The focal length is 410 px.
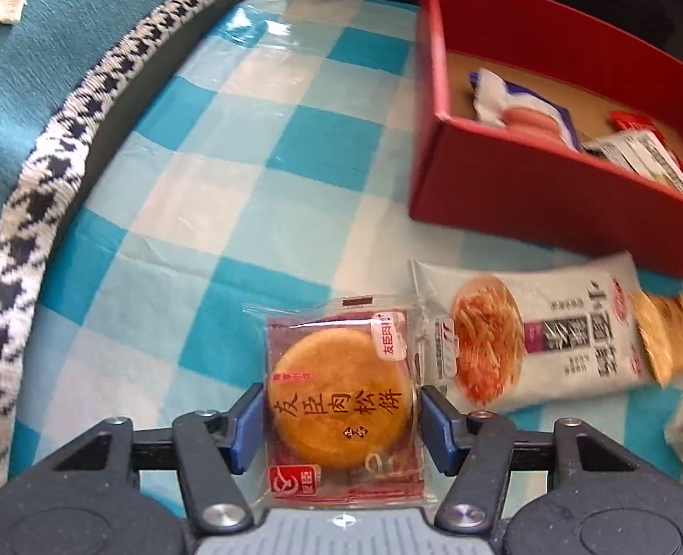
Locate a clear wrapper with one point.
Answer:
(340, 401)

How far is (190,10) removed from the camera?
0.700 feet

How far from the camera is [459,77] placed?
25.8 cm

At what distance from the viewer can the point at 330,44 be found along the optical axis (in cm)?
26.5

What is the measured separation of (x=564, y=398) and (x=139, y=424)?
0.614 feet

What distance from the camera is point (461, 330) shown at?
0.155 meters

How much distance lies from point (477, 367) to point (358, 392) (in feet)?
0.176

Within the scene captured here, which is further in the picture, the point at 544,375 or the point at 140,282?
the point at 140,282

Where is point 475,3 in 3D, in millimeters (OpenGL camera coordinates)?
(95, 199, -236)

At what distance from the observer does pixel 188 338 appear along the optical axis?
0.168 m

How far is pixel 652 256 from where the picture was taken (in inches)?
7.28

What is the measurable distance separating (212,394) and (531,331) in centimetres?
13.6

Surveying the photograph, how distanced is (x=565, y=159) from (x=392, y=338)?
100 mm

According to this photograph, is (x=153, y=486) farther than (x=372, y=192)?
No

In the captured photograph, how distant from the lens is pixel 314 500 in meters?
0.121

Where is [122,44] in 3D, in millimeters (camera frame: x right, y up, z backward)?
(-112, 122, -164)

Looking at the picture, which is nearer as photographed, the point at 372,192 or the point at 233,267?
the point at 233,267

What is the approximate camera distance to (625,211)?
0.523ft
